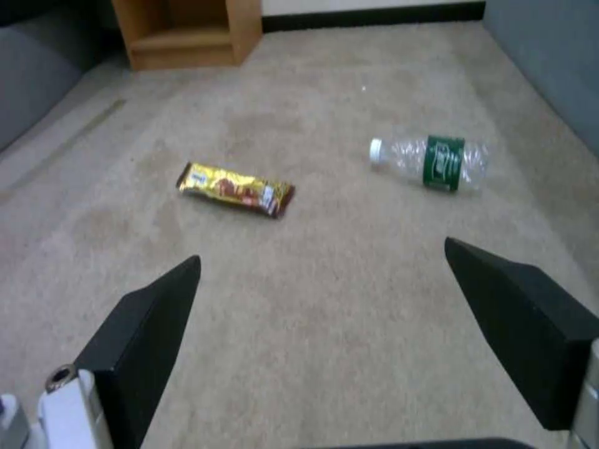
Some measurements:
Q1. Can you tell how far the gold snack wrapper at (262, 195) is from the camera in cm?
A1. Approximately 49.7 centimeters

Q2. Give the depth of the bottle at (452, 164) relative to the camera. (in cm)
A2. Approximately 45.8 centimeters

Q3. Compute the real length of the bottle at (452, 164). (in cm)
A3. Approximately 17.6 centimeters

